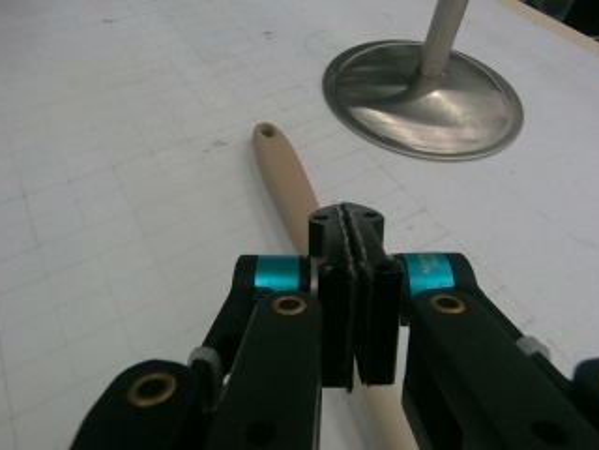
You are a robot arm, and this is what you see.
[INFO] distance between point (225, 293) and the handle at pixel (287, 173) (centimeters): 7.2
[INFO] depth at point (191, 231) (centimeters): 21.2
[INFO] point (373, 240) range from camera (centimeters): 8.5
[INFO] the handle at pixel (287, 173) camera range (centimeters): 22.1
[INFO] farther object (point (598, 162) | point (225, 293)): point (598, 162)
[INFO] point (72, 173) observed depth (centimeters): 23.3
